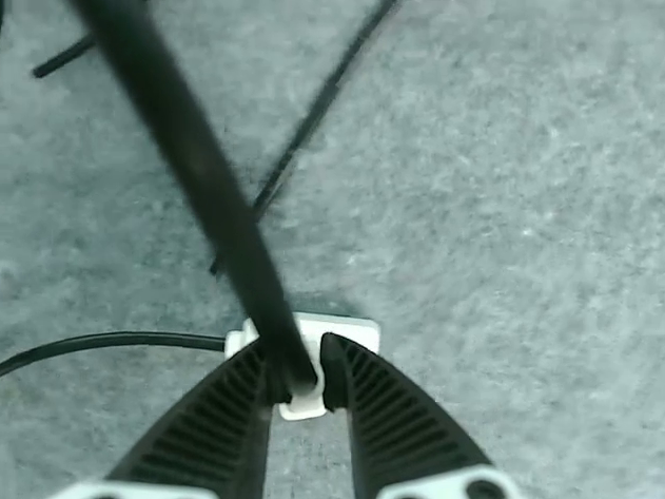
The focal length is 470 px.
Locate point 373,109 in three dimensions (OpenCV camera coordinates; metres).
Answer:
(0.015, -0.052, 0.177)

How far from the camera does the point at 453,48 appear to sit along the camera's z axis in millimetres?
172

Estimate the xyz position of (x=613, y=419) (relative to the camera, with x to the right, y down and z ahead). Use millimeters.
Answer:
(104, 63, 173)

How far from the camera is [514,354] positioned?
0.577 ft

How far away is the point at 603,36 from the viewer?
16.6 centimetres

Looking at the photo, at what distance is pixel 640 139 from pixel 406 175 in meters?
0.083

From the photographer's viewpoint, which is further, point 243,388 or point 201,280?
point 201,280

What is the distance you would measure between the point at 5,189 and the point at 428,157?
169mm

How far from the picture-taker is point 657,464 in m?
0.172

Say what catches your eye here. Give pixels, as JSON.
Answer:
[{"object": "white plug", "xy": [302, 403]}]

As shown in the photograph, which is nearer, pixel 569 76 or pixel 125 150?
pixel 569 76

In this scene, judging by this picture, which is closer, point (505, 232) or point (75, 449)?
point (505, 232)

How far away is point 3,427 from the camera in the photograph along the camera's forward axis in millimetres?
204

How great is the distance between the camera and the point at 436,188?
0.175m

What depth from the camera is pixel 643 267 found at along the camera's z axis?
16.8cm

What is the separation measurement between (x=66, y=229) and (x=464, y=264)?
0.513ft

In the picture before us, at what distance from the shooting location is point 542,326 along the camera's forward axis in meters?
0.174

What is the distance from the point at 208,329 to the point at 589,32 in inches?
7.03
